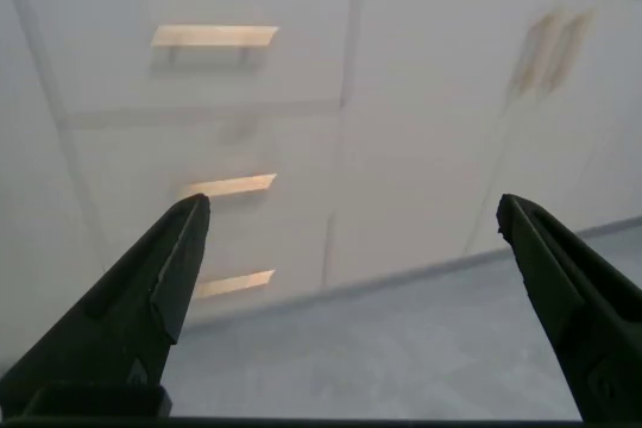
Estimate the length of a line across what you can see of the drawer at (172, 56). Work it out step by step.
Physical span ≈ 39.1 cm
Opposite edges: (44, 56), (342, 56)
Span in pixels = 342 - 44 = 298 px
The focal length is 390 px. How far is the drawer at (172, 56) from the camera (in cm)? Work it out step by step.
Depth = focal length * physical span / span in pixels = 390 * 39.1 / 298 = 51.2 cm
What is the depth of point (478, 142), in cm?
84.2
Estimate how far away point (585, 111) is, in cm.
91.9
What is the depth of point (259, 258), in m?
0.781
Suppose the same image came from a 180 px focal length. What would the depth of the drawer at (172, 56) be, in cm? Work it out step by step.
Depth = focal length * physical span / span in pixels = 180 * 39.1 / 298 = 23.6 cm
